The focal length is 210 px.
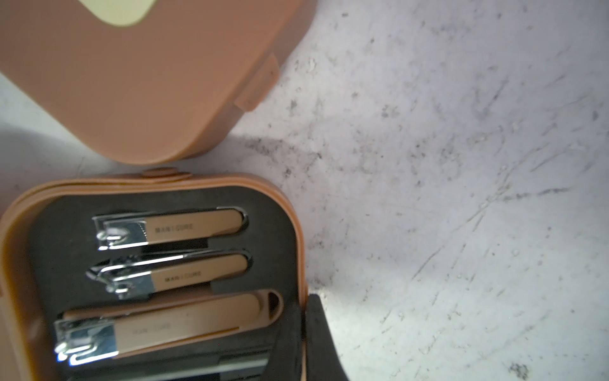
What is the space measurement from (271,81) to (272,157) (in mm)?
30

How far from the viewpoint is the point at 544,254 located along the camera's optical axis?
0.349ft

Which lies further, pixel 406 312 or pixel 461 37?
pixel 406 312

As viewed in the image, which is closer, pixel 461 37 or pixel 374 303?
pixel 461 37

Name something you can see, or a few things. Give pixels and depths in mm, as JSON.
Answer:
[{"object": "closed brown case", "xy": [131, 82], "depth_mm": 68}]

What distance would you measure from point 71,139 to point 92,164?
0.013m

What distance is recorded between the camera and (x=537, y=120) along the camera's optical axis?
0.096 metres

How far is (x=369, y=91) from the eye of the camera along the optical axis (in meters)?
0.094

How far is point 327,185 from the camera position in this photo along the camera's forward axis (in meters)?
0.101

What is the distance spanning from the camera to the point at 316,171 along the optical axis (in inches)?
3.94

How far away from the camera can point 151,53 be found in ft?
0.218

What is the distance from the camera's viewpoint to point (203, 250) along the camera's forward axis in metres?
0.089

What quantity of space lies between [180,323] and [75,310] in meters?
0.040

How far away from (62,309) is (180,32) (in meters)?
0.107

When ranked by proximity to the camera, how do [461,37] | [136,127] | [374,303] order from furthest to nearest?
1. [374,303]
2. [461,37]
3. [136,127]

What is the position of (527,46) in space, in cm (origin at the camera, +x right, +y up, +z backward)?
(9.7, 5.6, -9.1)

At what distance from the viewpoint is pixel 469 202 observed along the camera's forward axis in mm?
102

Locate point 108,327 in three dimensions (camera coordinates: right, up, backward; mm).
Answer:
(-74, -51, -82)
